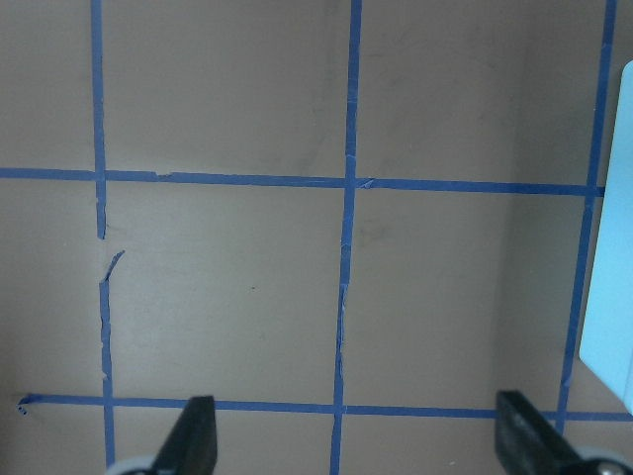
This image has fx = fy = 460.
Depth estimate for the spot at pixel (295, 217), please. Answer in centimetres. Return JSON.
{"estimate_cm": 45.9}
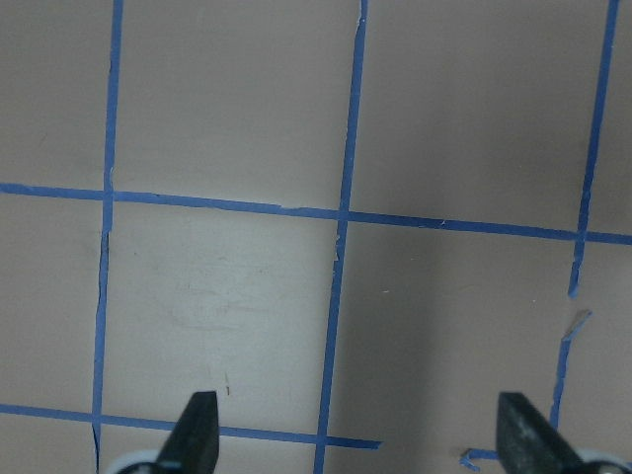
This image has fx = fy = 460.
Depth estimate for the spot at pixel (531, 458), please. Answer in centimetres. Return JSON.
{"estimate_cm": 12.1}
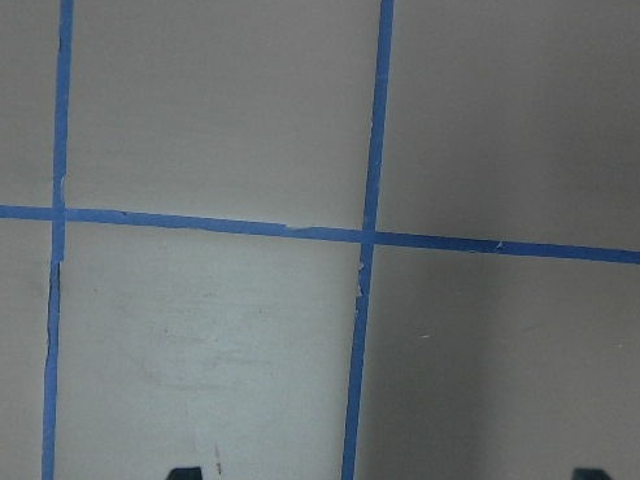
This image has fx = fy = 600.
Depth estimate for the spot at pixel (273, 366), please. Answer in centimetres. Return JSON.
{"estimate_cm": 47.5}
